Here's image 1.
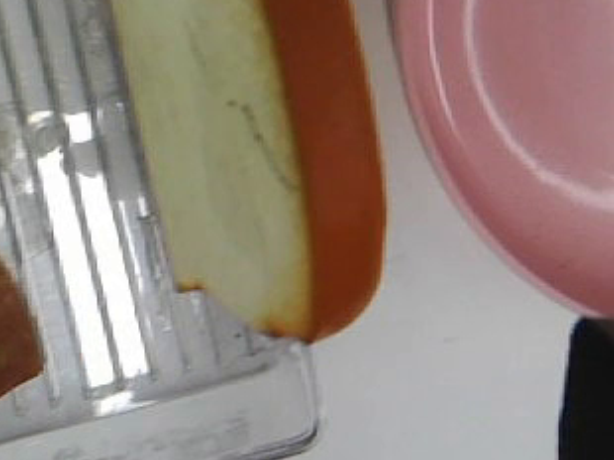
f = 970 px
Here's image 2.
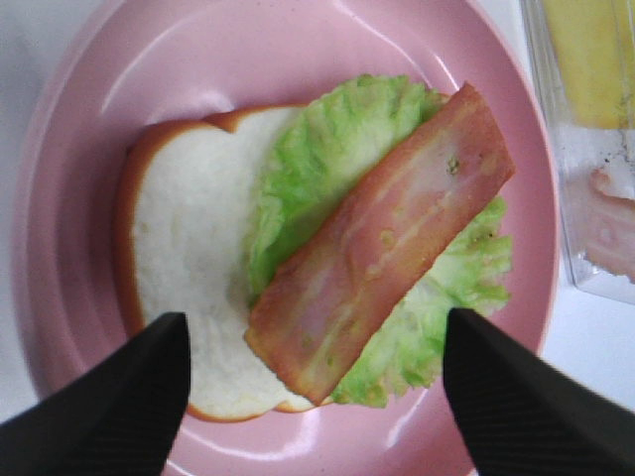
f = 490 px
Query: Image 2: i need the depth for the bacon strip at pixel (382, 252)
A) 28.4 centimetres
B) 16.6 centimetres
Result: B
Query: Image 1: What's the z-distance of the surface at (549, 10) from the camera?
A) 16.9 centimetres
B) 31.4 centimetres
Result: B
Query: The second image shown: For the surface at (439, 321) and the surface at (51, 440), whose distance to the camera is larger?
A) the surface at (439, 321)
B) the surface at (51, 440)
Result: A
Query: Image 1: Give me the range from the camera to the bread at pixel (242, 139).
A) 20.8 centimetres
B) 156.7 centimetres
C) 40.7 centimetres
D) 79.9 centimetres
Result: A
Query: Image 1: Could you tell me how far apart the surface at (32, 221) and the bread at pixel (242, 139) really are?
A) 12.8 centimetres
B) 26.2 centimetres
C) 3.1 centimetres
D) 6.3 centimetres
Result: A
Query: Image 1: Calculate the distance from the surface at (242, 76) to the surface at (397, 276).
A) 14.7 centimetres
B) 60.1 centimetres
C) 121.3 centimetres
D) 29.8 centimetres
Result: A
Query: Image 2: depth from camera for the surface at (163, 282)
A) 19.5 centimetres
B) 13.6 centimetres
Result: B
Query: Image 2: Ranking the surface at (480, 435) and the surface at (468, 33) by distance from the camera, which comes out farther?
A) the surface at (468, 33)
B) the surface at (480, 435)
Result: A
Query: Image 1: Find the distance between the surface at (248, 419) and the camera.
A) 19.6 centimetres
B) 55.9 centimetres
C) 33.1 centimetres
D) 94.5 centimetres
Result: C
